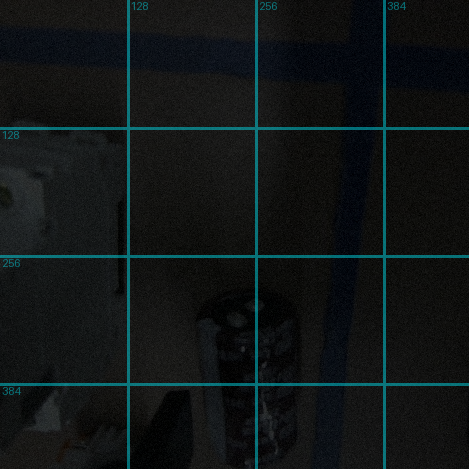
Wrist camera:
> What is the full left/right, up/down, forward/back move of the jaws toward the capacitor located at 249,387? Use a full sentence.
Your fingertips get to the capacitor located at 249,387 if you move the hand 25 mm left, 16 mm up and 26 mm back.
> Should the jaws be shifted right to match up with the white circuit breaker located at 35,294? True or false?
False.
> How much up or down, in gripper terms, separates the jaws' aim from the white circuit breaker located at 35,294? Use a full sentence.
In the tool frame, the up-or-down offset from the tool line to the white circuit breaker located at 35,294 is 50 mm up.
